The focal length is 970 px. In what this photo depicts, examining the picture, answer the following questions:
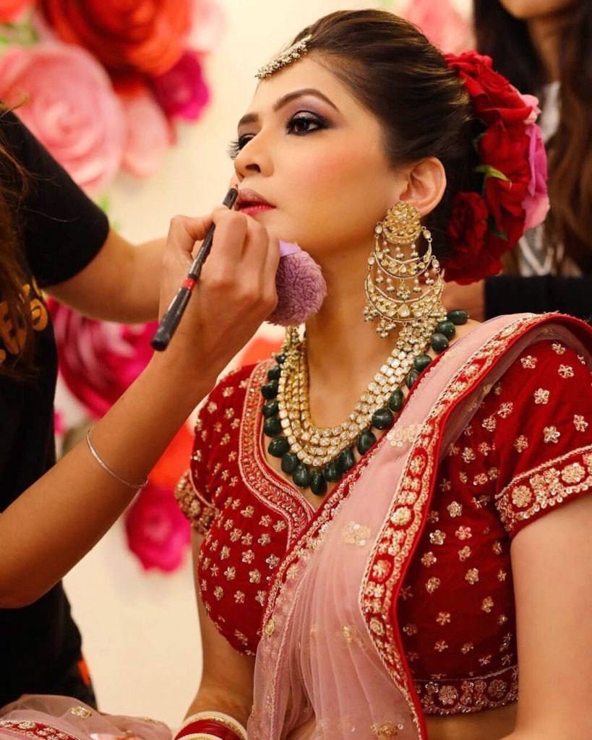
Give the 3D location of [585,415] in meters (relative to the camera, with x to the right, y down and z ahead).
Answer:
(0.31, 0.05, 1.04)

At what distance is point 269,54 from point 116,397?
2.91 ft

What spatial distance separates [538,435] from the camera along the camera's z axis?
1042 millimetres

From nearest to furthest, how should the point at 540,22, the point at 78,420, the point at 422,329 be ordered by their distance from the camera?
the point at 422,329
the point at 540,22
the point at 78,420

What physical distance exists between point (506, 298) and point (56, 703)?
95 cm

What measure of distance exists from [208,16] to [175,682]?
160cm

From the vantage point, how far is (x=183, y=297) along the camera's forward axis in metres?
0.98

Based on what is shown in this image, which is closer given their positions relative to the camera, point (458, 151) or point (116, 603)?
point (458, 151)

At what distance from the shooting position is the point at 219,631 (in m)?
1.32

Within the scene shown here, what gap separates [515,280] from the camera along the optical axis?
65.4 inches

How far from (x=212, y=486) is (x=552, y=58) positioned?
1.11 meters

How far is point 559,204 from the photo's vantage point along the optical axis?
180 cm

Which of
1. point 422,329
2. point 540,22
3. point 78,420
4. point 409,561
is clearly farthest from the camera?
point 78,420

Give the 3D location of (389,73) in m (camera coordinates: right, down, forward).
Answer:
(0.12, -0.39, 1.27)

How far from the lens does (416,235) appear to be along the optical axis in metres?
1.25

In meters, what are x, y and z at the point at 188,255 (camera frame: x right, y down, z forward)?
(-0.12, -0.13, 1.09)

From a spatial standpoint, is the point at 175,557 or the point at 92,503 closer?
the point at 92,503

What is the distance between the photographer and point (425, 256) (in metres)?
1.24

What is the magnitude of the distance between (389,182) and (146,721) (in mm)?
779

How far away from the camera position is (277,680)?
1.11 meters

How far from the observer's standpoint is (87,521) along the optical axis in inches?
44.6

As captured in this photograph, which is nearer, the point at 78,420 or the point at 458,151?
the point at 458,151

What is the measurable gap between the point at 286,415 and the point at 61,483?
34 cm
